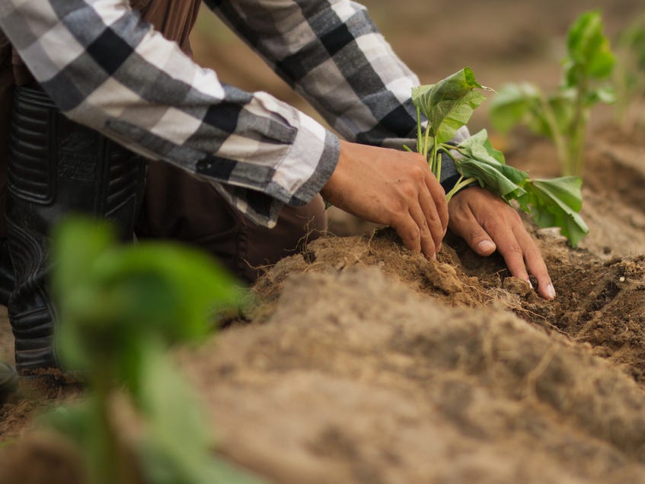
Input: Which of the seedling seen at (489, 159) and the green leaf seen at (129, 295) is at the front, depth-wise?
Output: the green leaf
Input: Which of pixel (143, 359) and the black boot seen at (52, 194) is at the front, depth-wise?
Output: pixel (143, 359)
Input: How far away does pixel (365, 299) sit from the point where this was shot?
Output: 113.8 cm
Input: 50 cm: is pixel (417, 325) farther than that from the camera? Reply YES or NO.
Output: YES
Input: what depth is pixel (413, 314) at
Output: 112.8 cm
